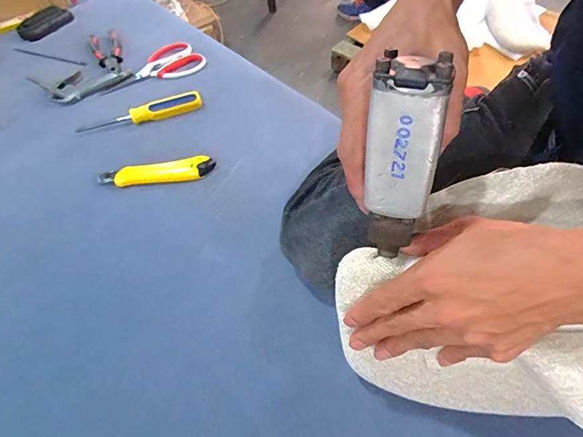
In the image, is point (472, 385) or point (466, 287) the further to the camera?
point (472, 385)

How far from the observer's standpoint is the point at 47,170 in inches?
24.52

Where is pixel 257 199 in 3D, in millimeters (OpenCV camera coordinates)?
(-47, -27, 556)

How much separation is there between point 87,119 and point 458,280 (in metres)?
0.665

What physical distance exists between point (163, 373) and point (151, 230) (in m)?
0.194

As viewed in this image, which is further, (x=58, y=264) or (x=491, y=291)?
(x=58, y=264)

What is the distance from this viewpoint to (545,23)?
177.3 cm

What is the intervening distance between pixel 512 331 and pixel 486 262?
45mm

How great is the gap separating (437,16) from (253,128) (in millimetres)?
452

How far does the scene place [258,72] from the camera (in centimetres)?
76.3

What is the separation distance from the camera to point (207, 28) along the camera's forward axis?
2142mm

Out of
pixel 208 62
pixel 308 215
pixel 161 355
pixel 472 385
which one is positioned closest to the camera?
pixel 472 385

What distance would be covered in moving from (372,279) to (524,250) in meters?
0.103

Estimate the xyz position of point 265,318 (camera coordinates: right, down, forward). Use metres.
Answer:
(-0.030, 0.119, 0.461)

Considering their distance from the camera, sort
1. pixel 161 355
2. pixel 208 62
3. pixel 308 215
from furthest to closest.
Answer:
pixel 208 62
pixel 161 355
pixel 308 215

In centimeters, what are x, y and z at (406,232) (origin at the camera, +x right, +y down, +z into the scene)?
(7.9, 1.0, 25.7)

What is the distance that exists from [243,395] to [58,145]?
19.38 inches

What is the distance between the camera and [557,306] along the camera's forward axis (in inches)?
8.10

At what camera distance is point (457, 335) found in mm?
236

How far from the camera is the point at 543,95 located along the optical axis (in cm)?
37.5

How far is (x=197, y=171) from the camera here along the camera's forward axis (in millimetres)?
581

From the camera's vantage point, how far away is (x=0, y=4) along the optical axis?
89.7cm

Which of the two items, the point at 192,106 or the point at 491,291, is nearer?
the point at 491,291
